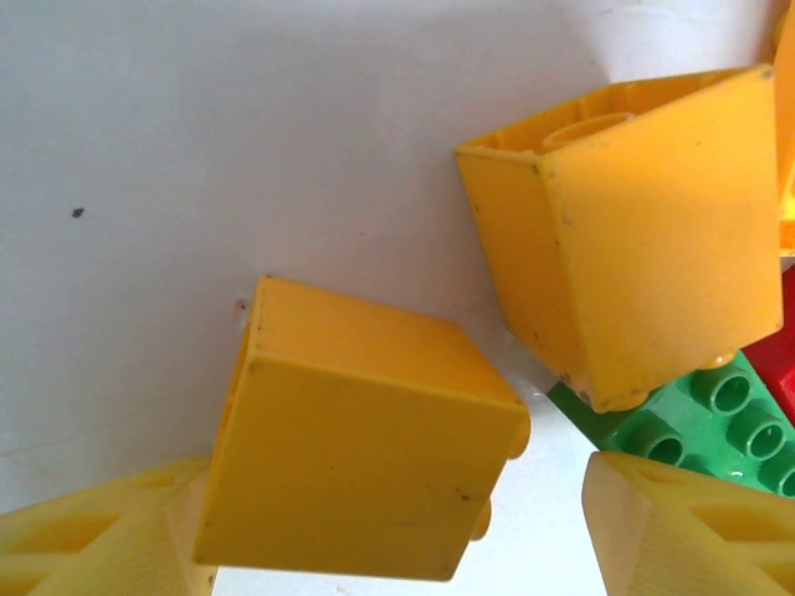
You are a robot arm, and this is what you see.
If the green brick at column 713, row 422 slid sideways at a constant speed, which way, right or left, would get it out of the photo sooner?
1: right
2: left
1
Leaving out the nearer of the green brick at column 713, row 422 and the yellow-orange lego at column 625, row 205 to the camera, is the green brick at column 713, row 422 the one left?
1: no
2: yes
2
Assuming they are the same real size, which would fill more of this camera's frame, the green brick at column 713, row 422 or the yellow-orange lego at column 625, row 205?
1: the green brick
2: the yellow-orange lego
2
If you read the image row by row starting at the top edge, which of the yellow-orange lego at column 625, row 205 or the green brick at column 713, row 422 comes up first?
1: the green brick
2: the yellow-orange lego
2
